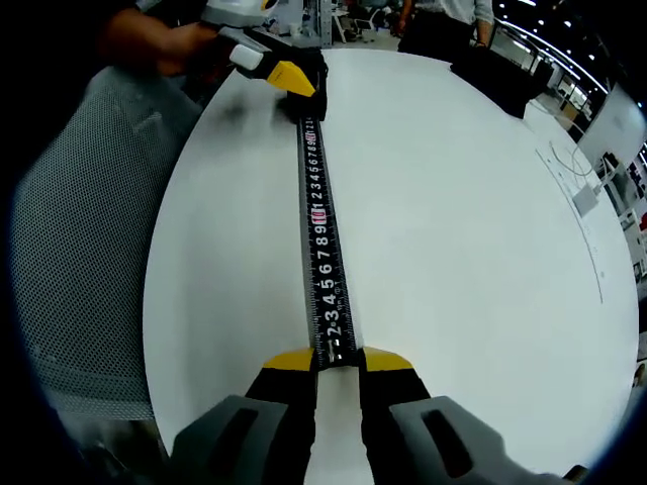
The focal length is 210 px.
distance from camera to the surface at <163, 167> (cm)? 20.8 cm.
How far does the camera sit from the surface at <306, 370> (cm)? 8.3 cm.
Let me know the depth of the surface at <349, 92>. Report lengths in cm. 25.6 cm.
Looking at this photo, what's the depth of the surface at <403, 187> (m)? 0.179 m.
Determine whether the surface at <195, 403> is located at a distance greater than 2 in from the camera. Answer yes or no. Yes.
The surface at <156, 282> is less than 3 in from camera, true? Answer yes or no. No.
